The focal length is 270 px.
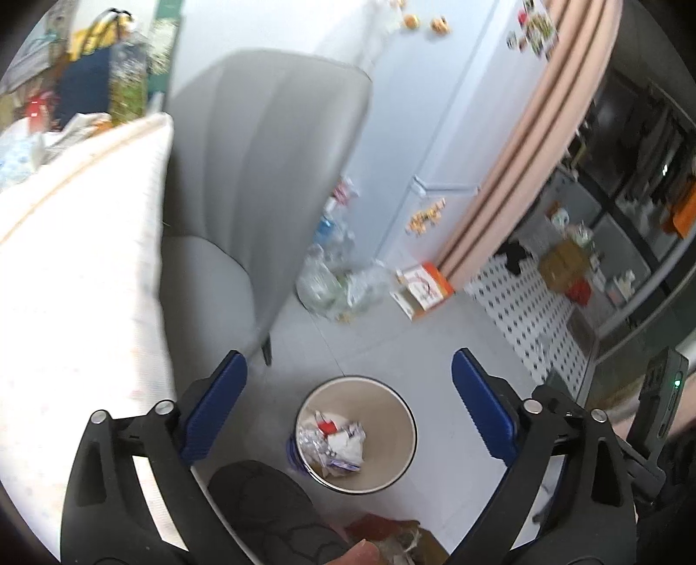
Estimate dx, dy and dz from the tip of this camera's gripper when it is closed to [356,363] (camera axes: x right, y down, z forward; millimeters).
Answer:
(33, 287, 853)

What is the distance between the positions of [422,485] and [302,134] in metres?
1.082

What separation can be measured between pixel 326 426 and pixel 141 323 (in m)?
0.603

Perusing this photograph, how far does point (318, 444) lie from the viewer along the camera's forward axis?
57.7cm

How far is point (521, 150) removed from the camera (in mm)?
829

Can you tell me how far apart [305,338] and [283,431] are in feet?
1.186

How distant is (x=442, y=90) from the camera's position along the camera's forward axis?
24.54 inches

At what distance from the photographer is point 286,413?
30.90 inches

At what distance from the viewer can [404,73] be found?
69.3 centimetres

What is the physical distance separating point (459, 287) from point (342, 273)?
682mm

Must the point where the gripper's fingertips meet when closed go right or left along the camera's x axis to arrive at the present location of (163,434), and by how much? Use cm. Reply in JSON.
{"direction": "left", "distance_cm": 5.2}

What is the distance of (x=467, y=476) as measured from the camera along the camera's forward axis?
0.763 m

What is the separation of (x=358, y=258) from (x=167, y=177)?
0.824 meters

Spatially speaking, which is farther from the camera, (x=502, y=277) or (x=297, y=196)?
(x=502, y=277)

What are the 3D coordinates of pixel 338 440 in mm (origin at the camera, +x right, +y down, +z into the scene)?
(-25, 418, 598)

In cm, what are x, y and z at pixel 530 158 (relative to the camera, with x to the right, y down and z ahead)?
(74.1, -48.7, 81.6)

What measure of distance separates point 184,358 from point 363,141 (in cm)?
94.6

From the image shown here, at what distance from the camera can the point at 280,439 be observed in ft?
2.372

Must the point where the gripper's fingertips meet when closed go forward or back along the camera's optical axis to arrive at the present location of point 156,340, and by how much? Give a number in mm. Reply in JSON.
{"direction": "forward", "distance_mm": 30}

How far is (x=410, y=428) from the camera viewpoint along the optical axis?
0.466m

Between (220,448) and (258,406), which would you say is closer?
(220,448)

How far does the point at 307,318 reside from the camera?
3.435 feet

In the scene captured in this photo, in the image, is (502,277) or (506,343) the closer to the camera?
(506,343)

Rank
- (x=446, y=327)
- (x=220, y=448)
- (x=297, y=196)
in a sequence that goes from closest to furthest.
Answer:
(x=297, y=196), (x=220, y=448), (x=446, y=327)

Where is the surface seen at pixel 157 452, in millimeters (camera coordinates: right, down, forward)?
(-50, 46, 46)

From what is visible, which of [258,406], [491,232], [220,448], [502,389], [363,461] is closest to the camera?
[502,389]

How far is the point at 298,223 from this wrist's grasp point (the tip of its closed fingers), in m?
0.263
